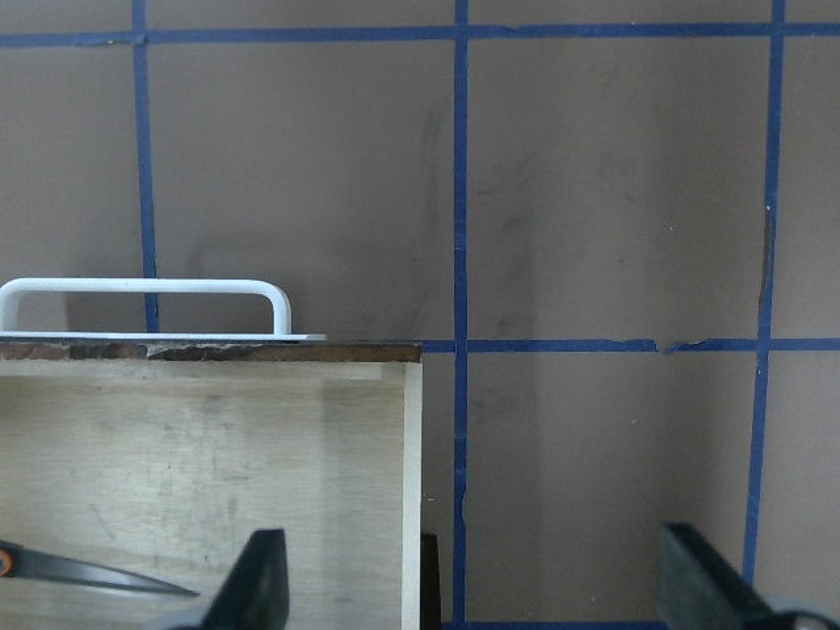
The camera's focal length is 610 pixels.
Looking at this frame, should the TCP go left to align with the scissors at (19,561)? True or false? true
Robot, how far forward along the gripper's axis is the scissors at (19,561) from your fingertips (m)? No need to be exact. 0.21 metres ahead.
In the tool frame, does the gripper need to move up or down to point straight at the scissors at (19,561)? Move the gripper down.
